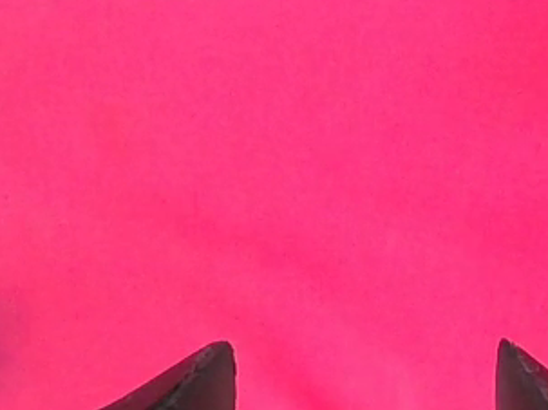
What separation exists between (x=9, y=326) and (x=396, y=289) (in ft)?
0.596

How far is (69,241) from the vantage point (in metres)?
0.312

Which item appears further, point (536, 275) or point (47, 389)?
point (47, 389)

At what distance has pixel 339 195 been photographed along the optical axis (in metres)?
0.261

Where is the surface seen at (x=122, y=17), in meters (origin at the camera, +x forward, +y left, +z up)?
(0.277, 0.054, 0.068)

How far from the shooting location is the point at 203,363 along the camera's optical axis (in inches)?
5.14

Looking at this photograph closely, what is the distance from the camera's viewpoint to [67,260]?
1.032ft

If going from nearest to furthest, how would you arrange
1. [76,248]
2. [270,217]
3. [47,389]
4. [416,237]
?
[416,237], [270,217], [76,248], [47,389]

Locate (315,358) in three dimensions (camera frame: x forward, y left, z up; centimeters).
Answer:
(28.1, -1.7, -6.1)

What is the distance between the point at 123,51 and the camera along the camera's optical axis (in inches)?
11.01

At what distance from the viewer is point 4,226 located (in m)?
0.323

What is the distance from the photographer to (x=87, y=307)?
0.317m

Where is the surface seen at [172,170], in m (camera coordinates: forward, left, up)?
(0.284, 0.038, 0.013)

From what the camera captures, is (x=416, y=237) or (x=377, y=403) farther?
(x=377, y=403)

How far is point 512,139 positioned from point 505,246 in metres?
0.037

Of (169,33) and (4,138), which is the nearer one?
(169,33)

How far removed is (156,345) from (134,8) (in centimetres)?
13.5

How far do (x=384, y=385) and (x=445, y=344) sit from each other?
0.032 meters

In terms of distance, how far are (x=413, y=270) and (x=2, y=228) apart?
0.587 ft

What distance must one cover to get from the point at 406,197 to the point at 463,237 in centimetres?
2.5

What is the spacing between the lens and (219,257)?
0.286 meters

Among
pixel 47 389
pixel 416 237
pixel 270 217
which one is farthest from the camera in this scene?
pixel 47 389

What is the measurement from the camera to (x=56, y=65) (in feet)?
0.960
